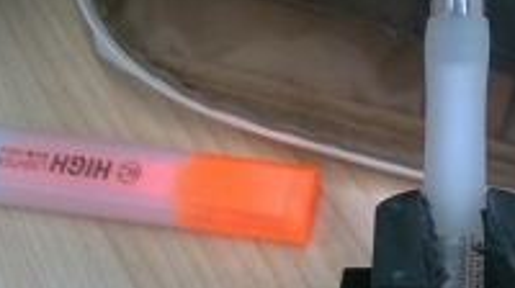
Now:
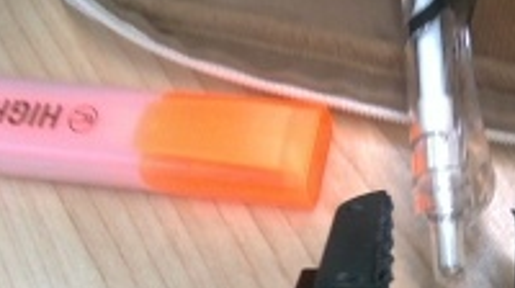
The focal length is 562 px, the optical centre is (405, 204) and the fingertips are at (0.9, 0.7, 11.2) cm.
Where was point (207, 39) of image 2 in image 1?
[223, 95]
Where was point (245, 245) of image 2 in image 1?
[254, 272]
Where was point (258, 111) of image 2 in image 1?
[268, 172]
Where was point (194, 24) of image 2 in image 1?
[212, 81]
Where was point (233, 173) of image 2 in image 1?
[247, 218]
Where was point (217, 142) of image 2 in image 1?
[236, 194]
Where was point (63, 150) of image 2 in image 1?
[112, 196]
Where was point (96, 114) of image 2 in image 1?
[140, 169]
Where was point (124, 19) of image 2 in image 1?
[156, 75]
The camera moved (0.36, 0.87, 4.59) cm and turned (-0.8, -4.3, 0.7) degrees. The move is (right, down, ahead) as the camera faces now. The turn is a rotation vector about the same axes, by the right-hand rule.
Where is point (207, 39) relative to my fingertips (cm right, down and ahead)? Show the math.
Same point in image 1: (223, 95)
Lens distortion: small
With the camera's turn undone = (223, 95) rotated by (0.8, 4.3, -0.7) degrees = (267, 91)
Shift in x = 267 - 207 = 60 px
Pixels from centre = 267 - 405 = -138 px
Depth = (focal length * move right - pixels from centre * move ahead) / shift = (562 * 0.36 - (-138) * 4.59) / 60 = (202.32 - (-633.42)) / 60 = 835.74 / 60 = 13.9 cm
Right of the camera = (x - centre x) * depth / focal length = (207 - 405) * 13.9 / 562 = -4.9 cm
Down from the camera = (y - centre y) * depth / focal length = (39 - 204) * 13.9 / 562 = -4.1 cm
From the fingertips = (right, down, depth) - fingertips = (-4.9, -4.1, 13.9) - (0.9, 0.7, 11.2) = (-5.8, -4.8, 2.7) cm
Between the fingers? no
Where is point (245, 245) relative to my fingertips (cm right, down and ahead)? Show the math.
Same point in image 1: (254, 272)
Lens distortion: small
With the camera's turn undone = (254, 272) rotated by (0.8, 4.3, -0.7) degrees = (299, 265)
Shift in x = 299 - 245 = 54 px
Pixels from centre = 299 - 405 = -106 px
Depth = (focal length * move right - pixels from centre * move ahead) / shift = (562 * 0.36 - (-106) * 4.59) / 54 = (202.32 - (-486.54)) / 54 = 688.86 / 54 = 12.8 cm
Right of the camera = (x - centre x) * depth / focal length = (245 - 405) * 12.8 / 562 = -3.6 cm
Down from the camera = (y - centre y) * depth / focal length = (245 - 204) * 12.8 / 562 = 0.9 cm
From the fingertips = (right, down, depth) - fingertips = (-3.6, 0.9, 12.8) - (0.9, 0.7, 11.2) = (-4.5, 0.2, 1.6) cm
Between the fingers? maybe
